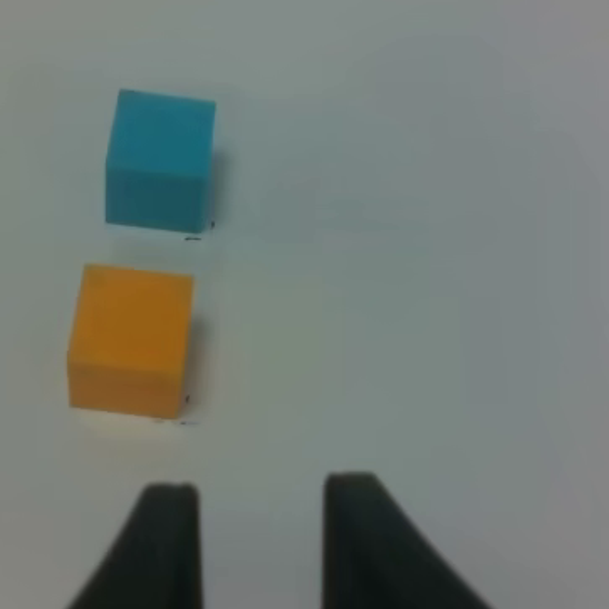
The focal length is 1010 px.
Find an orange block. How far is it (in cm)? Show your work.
Pixel: (131, 321)
Endpoints: (120, 411), (138, 271)
Span in pixels = sqrt((138 - 120)^2 + (411 - 271)^2) = 141 px
Physical span: about 5.2 cm
Depth = focal length * physical span / span in pixels = 1010 * 5.2 / 141 = 37.2 cm
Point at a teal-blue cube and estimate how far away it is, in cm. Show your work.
Pixel: (160, 136)
Endpoints: (151, 228), (167, 96)
Span in pixels = sqrt((167 - 151)^2 + (228 - 96)^2) = 133 px
Physical span: about 5.4 cm
Depth = focal length * physical span / span in pixels = 1010 * 5.4 / 133 = 41.0 cm
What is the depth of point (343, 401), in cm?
38.3
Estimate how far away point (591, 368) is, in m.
0.40
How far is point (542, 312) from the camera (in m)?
0.41
